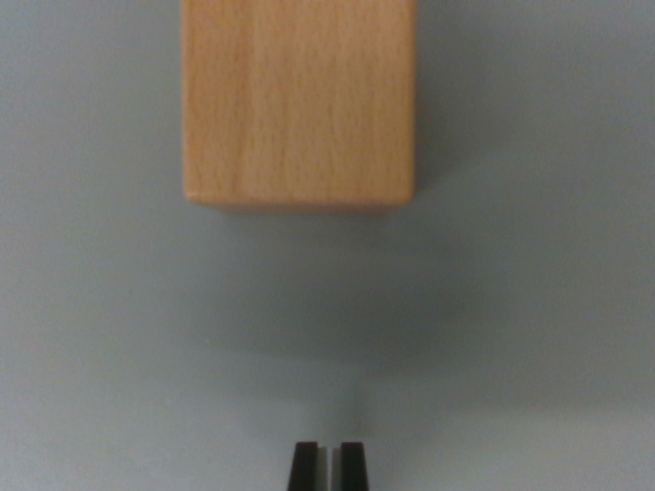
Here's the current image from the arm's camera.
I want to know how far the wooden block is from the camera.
Along the camera's viewing axis, the wooden block is 4.6 inches out.

